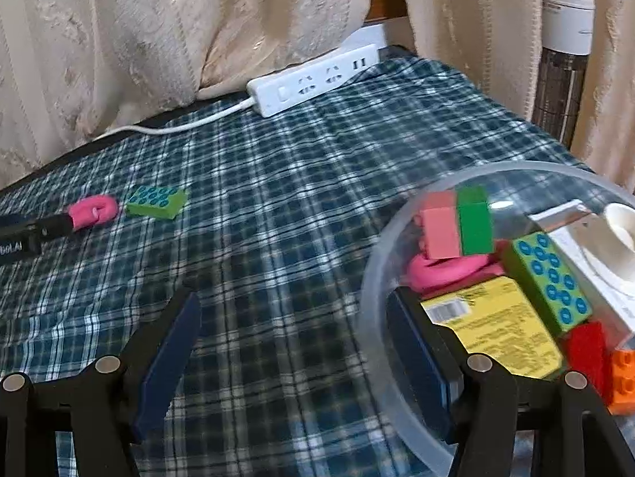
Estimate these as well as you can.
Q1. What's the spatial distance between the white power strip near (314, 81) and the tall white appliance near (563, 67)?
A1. Approximately 427 mm.

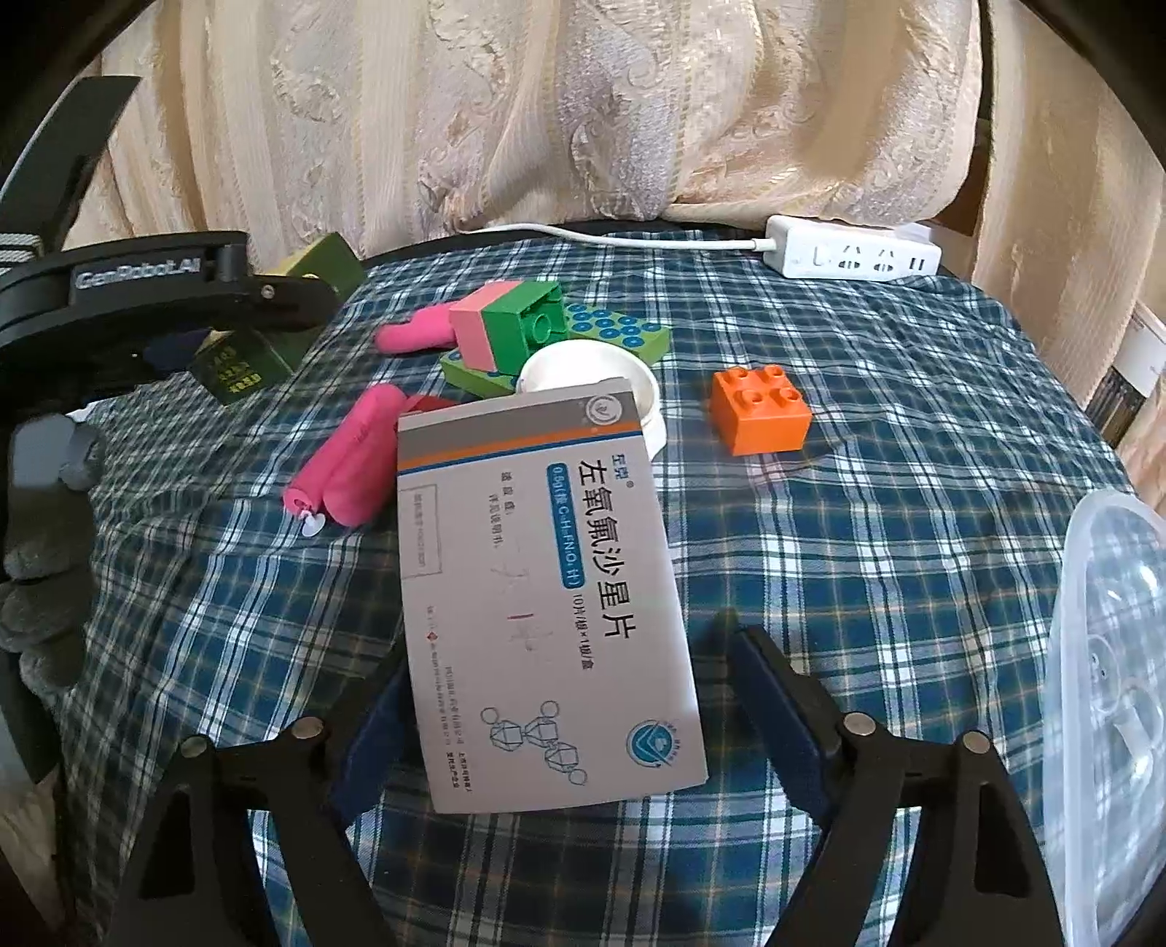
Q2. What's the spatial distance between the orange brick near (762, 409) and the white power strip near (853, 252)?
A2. Approximately 245 mm.

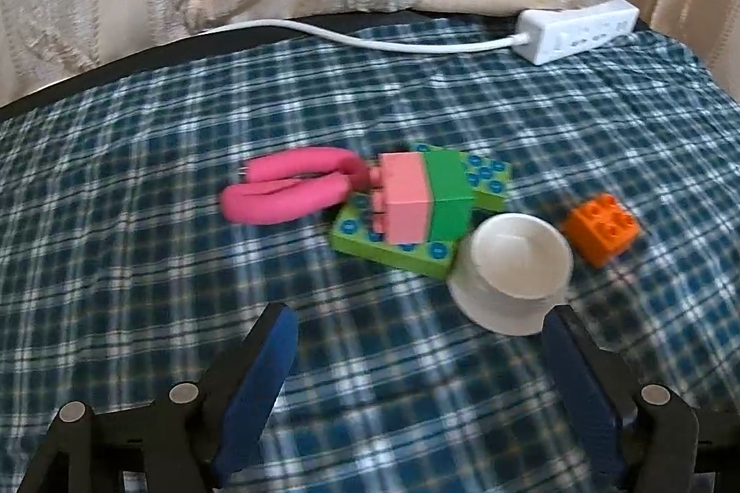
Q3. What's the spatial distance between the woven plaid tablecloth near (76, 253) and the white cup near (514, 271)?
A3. Approximately 250 mm.

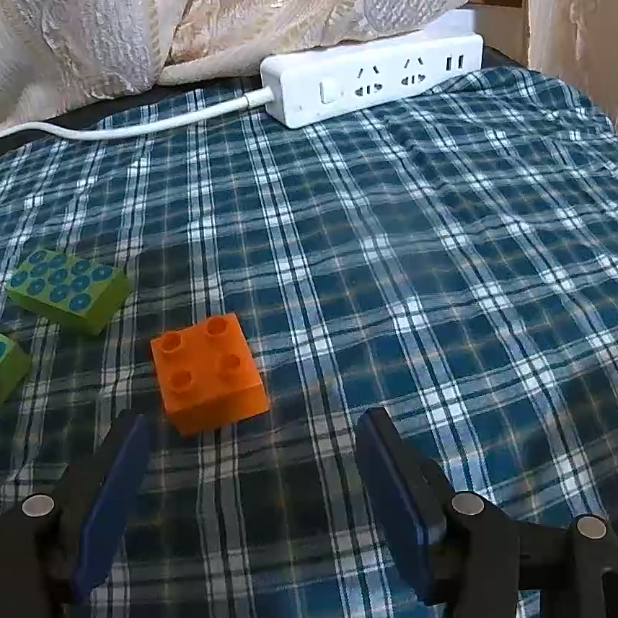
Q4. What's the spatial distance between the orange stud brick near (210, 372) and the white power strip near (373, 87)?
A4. Approximately 238 mm.

